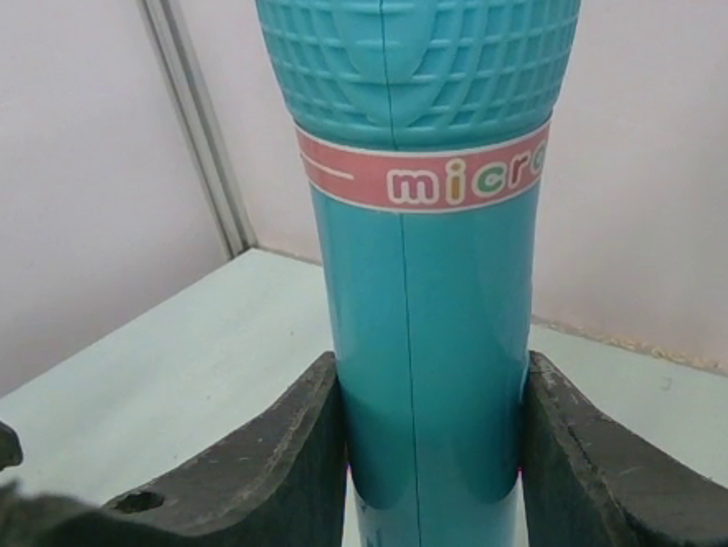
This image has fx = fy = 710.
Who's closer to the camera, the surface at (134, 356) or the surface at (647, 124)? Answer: the surface at (647, 124)
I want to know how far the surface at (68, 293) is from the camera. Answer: 79.3cm
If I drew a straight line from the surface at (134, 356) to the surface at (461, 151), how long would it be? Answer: 67.5cm
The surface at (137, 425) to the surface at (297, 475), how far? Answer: 56.2cm
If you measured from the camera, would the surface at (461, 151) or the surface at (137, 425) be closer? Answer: the surface at (461, 151)
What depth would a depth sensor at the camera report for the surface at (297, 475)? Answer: 8.9cm
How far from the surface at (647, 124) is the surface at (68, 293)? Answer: 61.3cm
